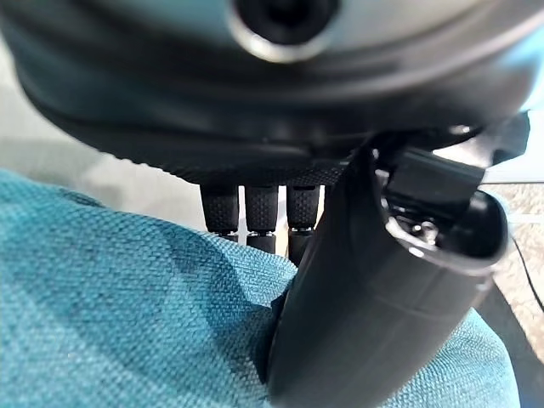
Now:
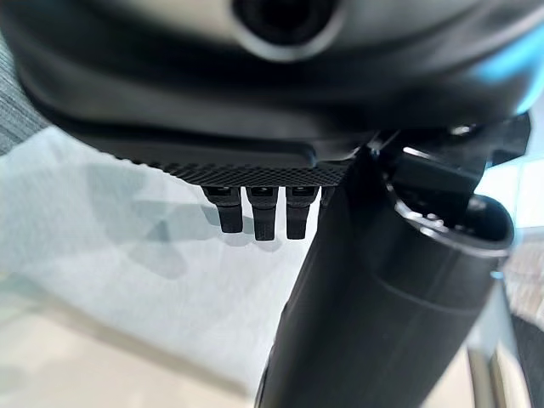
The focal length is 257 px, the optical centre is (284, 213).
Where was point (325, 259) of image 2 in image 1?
on the gripper
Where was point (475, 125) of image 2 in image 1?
on the gripper
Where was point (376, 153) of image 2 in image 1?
on the gripper
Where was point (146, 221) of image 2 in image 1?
hidden
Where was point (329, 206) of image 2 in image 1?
on the gripper
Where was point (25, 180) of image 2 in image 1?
out of view
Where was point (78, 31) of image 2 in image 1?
on the gripper
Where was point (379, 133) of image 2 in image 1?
on the gripper
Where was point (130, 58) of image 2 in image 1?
on the gripper
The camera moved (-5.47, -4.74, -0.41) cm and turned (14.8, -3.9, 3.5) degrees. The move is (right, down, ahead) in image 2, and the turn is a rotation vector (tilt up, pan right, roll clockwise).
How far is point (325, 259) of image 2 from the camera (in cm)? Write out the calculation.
In image 1: it moves with the camera, so can't triangulate
Estimated depth ≈ 6.7 cm
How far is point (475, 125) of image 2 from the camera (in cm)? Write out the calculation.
In image 1: it moves with the camera, so can't triangulate
Estimated depth ≈ 5.2 cm
